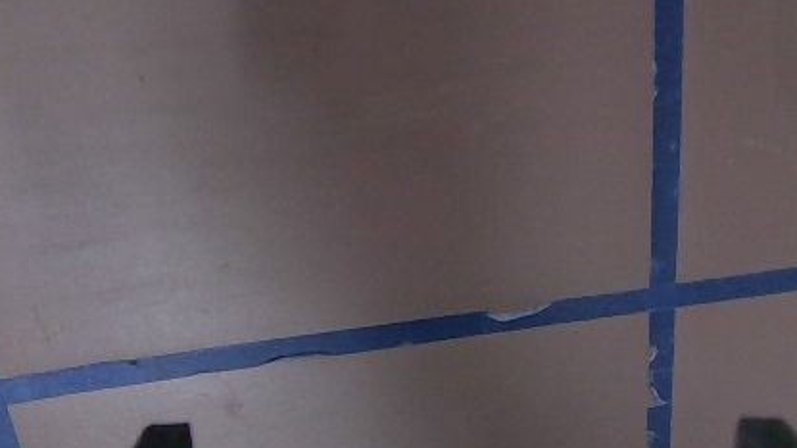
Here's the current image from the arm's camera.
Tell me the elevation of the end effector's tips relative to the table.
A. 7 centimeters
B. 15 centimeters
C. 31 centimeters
B
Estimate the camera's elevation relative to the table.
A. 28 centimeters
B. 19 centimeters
A
